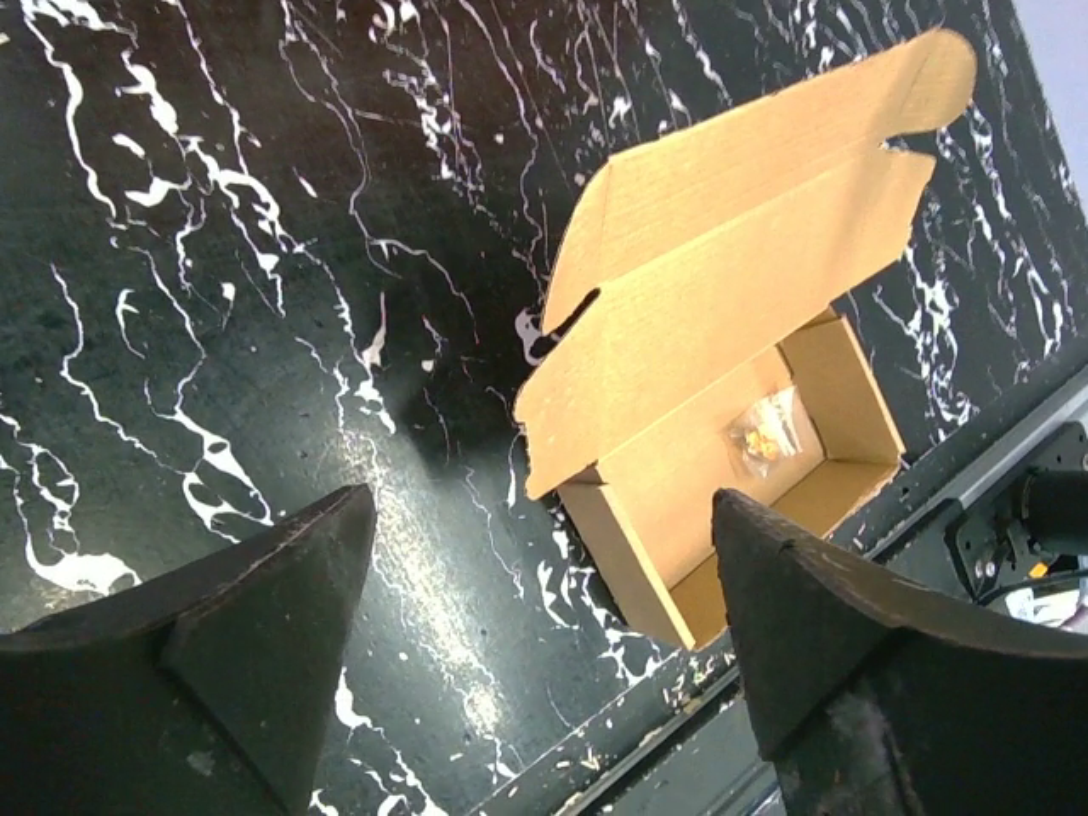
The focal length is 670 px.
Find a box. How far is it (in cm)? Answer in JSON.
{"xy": [716, 237], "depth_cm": 25.7}
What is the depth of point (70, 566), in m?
0.245
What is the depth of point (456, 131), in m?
0.331
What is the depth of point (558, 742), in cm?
32.7
